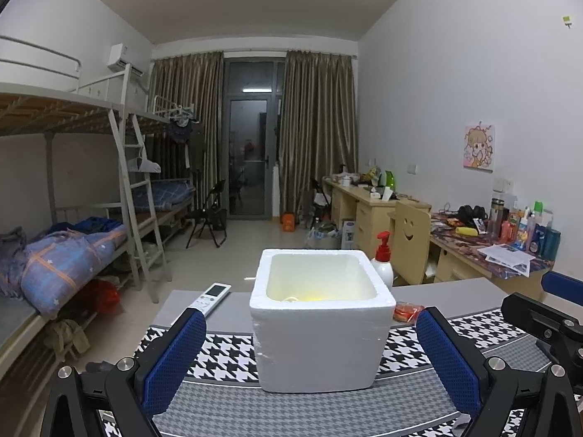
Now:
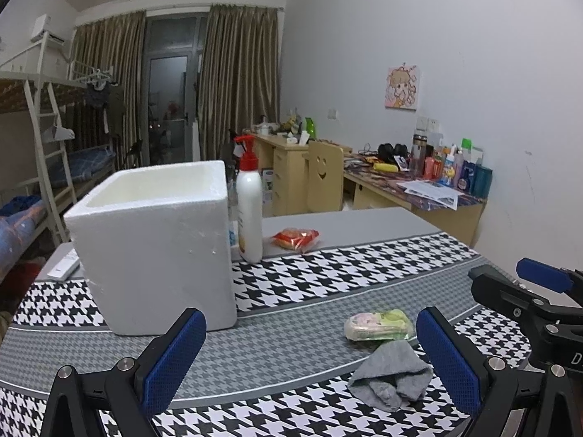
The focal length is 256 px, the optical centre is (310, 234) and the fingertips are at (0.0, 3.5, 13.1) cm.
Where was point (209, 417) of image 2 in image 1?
out of view
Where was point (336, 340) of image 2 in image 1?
[442, 397]
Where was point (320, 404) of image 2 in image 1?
out of view
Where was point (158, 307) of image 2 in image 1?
[318, 375]
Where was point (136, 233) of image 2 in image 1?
[324, 326]
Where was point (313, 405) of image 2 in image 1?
out of view
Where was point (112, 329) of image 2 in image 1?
[263, 387]
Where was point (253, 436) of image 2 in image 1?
out of view
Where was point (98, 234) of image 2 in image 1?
[287, 325]
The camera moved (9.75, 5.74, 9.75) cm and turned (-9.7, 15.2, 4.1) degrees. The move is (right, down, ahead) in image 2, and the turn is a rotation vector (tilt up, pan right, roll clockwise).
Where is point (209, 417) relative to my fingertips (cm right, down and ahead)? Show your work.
Same point in image 1: out of view, so can't triangulate
Estimated depth ~ 16.9 cm
Right of the camera ~ -8.8 cm
Down from the camera ~ 16.0 cm
Offset = (right, down, depth) - fingertips = (-8.8, 16.0, 16.9) - (0.0, 3.5, 13.1) = (-8.8, 12.5, 3.8) cm
Between the fingers? no
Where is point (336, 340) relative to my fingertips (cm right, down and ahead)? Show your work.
Same point in image 1: (442, 397)
Lens distortion: too large to triangulate
Estimated depth ~ 27.0 cm
Right of the camera ~ 2.9 cm
Down from the camera ~ 11.9 cm
Offset = (right, down, depth) - fingertips = (2.9, 11.9, 27.0) - (0.0, 3.5, 13.1) = (2.9, 8.4, 13.9) cm
Between the fingers? no
